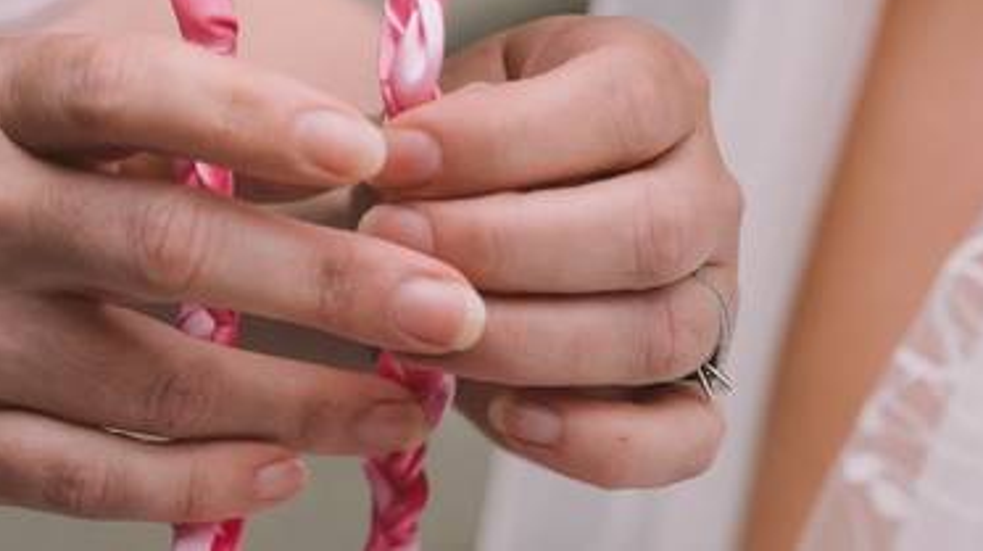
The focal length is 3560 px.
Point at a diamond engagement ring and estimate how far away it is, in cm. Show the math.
Pixel: (718, 359)
Opposite edges: (707, 396), (720, 291)
Span in pixels = √((720 − 707)² + (396 − 291)²) = 106 px
Physical span ≈ 1.7 cm
Distance from the camera = focal length × physical span ÷ span in pixels = 3560 × 1.7 ÷ 106 = 57.1 cm
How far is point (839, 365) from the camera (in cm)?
71.6
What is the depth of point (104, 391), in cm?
54.0
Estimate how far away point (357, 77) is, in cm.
78.6
